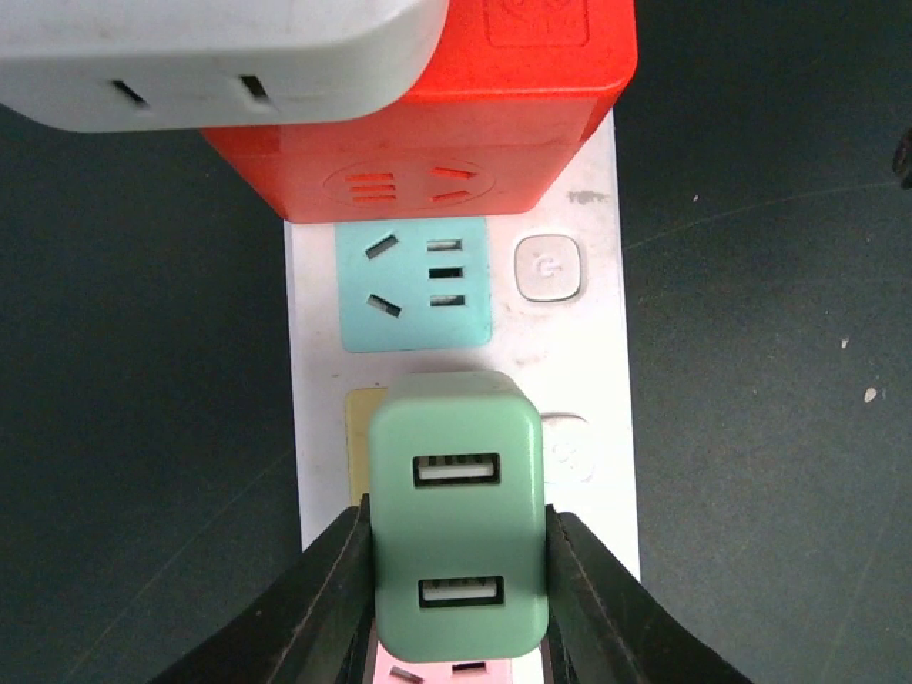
### For my lab report, what is the width of the socket at (413, 277)? Round it. Tell me briefly.
Best guess: 3 centimetres.

### Which sits further from the lens, the white adapter at (87, 64) or the socket at (413, 277)? Tell me briefly.
It's the socket.

### What is the depth value of the green plug? Round it. Tell me briefly.
It's 8 centimetres away.

### What's the depth of the red adapter at (523, 77) in this frame? Round it. Tell me briefly.
Maybe 7 centimetres.

### Quick check: how far is the white adapter at (87, 64) from the green plug at (458, 476)? Round it. Tell me briefly.
Close to 7 centimetres.

